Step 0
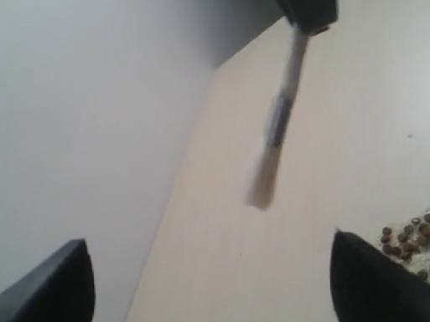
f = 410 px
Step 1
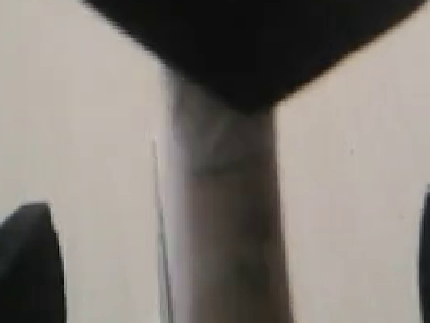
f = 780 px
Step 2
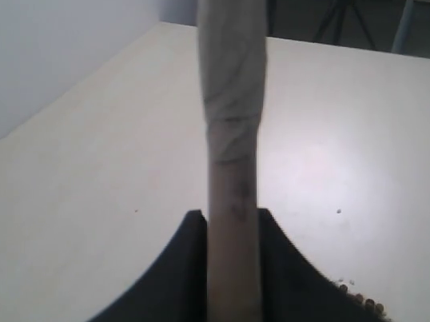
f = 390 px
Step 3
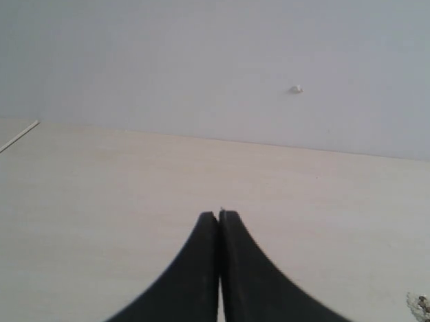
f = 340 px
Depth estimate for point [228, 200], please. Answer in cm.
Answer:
53.2cm
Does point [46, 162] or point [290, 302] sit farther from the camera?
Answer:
point [46, 162]
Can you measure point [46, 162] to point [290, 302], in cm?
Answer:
60.6cm
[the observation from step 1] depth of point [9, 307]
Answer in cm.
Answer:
9.8cm
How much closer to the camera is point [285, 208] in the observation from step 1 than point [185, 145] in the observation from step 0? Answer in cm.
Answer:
54.0cm
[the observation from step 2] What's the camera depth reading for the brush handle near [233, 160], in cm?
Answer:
9.2cm
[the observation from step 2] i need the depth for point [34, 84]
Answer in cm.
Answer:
59.6cm
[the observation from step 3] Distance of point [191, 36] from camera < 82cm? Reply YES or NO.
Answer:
YES
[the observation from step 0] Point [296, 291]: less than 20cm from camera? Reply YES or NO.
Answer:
NO
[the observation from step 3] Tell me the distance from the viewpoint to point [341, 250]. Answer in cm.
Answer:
45.4cm
